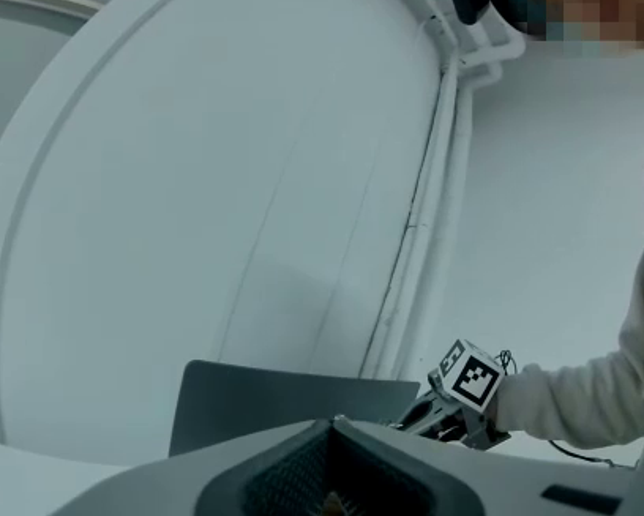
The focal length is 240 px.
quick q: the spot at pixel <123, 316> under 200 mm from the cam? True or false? false
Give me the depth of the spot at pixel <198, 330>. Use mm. 463 mm
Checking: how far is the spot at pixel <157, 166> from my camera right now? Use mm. 420 mm
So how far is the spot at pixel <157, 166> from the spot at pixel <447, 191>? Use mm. 1114 mm
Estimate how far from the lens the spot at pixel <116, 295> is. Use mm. 369 mm
